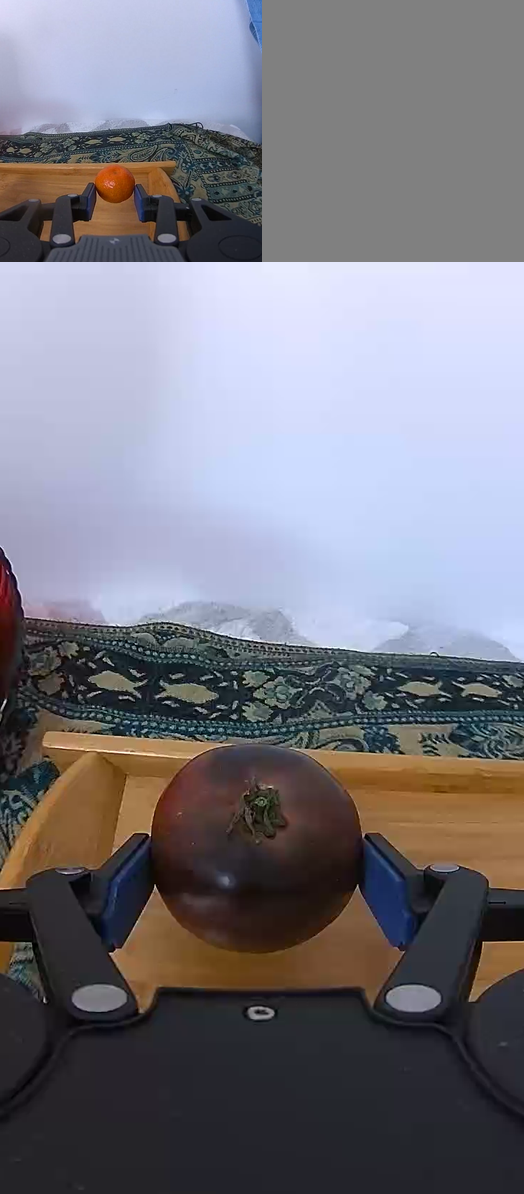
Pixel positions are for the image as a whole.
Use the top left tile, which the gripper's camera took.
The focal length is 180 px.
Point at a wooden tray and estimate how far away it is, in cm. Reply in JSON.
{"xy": [44, 181], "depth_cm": 28.2}
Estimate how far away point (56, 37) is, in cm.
34.9
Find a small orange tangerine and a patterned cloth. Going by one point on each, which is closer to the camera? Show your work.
Small orange tangerine: at (115, 185), depth ≈ 13.5 cm
Patterned cloth: at (213, 163), depth ≈ 28.1 cm
Depths: 13.5 < 28.1
Closer: small orange tangerine
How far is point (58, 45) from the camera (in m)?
0.36
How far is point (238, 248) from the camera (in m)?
0.04
